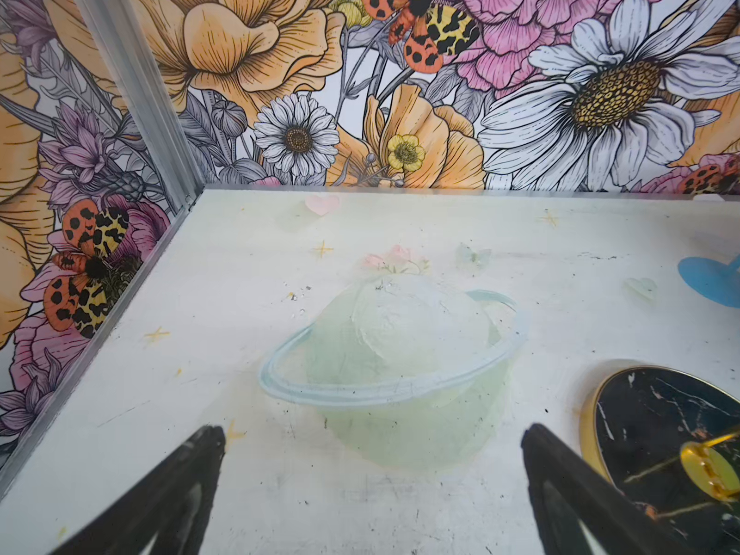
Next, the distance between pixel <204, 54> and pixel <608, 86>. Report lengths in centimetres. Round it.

54 cm

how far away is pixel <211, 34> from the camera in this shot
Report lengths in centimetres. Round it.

38 cm

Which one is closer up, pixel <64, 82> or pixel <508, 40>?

pixel <64, 82>

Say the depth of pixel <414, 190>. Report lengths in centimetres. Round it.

50 cm

